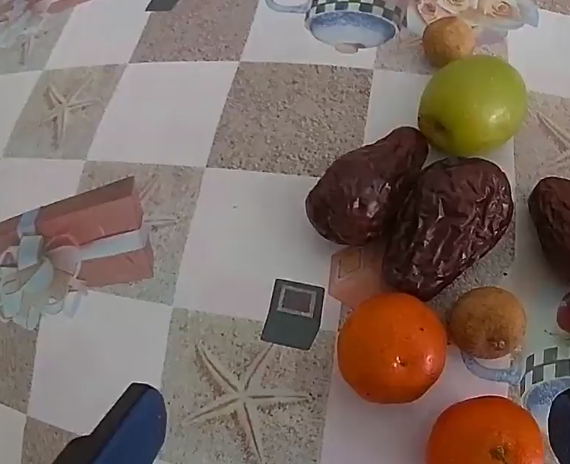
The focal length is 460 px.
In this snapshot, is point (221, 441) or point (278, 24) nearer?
point (221, 441)

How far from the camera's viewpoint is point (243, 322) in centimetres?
16.9

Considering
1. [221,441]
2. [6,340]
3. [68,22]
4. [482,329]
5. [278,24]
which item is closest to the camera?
[482,329]

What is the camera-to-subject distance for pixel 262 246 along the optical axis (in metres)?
0.179

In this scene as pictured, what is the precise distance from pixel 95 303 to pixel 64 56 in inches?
6.11

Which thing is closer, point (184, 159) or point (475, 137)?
point (475, 137)

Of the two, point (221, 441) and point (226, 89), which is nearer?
point (221, 441)

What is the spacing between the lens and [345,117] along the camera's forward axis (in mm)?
194

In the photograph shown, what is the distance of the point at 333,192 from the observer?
0.151 m

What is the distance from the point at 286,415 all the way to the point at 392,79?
0.491 feet

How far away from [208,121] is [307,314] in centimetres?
9.9

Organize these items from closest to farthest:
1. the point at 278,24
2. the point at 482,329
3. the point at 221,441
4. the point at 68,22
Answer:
the point at 482,329
the point at 221,441
the point at 278,24
the point at 68,22

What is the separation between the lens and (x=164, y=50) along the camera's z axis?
0.742 ft

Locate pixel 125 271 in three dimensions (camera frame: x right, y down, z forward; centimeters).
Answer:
(-6.7, 1.6, 18.5)

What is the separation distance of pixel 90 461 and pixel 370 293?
116 millimetres

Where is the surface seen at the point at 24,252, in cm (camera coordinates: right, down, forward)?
(-12.7, 0.8, 19.7)

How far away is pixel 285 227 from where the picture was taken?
180 millimetres

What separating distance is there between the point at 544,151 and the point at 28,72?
28.8cm

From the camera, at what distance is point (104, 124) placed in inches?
8.47

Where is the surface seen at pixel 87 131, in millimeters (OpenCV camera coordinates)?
(-101, -50, 215)

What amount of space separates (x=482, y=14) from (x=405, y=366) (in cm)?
18.2

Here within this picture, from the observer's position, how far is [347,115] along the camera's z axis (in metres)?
0.195

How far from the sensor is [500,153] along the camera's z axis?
178 mm
